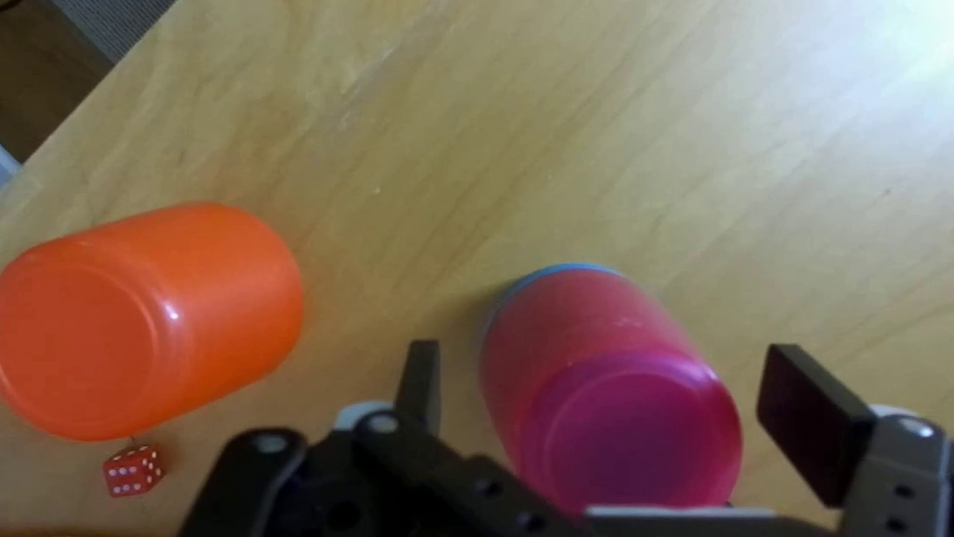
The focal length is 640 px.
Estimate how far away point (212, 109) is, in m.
0.243
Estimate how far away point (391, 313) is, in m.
0.255
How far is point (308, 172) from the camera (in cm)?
24.7
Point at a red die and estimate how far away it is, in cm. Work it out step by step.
Location: (132, 471)
Edge pixels: (127, 447), (138, 494)
Size in the image = √((138 − 127)² + (494 − 447)²) = 48 px
Physical size ≈ 1.9 cm
Depth = focal length × physical size / size in the image = 640 × 1.9 / 48 = 25.3 cm
